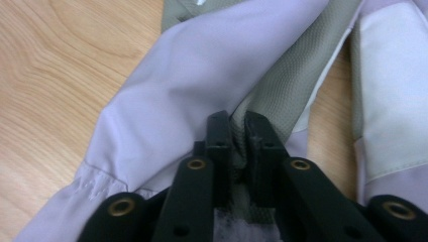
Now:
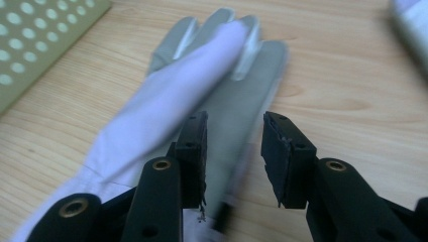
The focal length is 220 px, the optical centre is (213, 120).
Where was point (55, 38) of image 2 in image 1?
out of view
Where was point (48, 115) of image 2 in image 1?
out of view
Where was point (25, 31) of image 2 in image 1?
out of view
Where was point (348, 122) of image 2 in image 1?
hidden
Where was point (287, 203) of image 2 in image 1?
on the gripper
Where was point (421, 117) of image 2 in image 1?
hidden
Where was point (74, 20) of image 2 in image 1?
out of view
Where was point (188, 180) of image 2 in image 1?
on the gripper
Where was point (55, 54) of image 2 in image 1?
out of view
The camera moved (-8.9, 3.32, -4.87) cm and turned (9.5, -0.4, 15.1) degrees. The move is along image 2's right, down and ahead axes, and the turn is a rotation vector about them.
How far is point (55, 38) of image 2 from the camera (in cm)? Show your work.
In image 1: out of view, so can't triangulate
Depth ≈ 22.4 cm
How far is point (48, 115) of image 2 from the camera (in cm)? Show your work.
In image 1: out of view, so can't triangulate
Depth ≈ 19.9 cm
